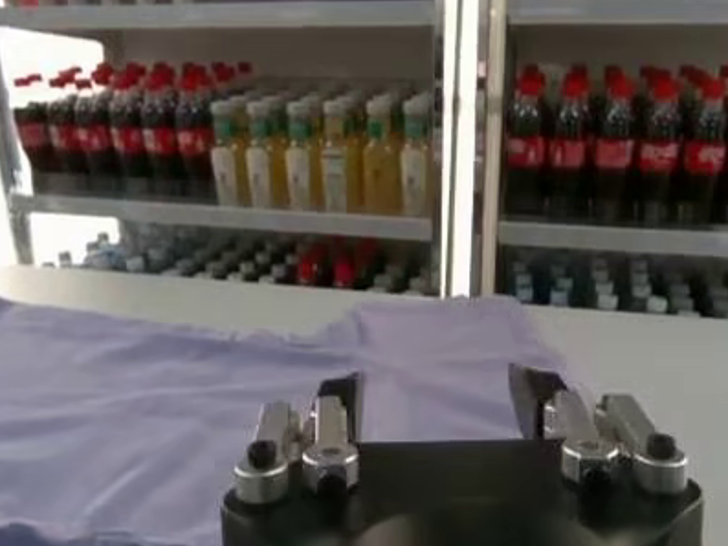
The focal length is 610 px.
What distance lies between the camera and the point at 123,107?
1186mm

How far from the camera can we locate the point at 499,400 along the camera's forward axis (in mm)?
393

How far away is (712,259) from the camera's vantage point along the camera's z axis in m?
1.122

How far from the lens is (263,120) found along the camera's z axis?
111.0cm

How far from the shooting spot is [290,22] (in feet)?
3.406

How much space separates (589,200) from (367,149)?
1.285ft

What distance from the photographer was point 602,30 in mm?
1154

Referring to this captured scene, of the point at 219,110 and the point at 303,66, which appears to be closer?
the point at 219,110

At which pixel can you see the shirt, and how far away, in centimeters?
(109,407), 41.1 centimeters

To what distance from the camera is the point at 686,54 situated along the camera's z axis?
1.135 m

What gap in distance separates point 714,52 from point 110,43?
1371 mm

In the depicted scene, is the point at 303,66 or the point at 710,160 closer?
the point at 710,160

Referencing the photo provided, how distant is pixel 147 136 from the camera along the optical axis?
1.181 meters

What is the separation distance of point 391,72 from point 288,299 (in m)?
0.910

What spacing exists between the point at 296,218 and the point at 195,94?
0.301 metres

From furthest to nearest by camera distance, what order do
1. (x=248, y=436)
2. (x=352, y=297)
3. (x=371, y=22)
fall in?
(x=371, y=22)
(x=352, y=297)
(x=248, y=436)

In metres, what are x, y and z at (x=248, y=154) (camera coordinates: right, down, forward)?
(-0.207, -0.216, 1.128)

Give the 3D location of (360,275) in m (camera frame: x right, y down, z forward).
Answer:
(-0.004, 0.005, 1.173)
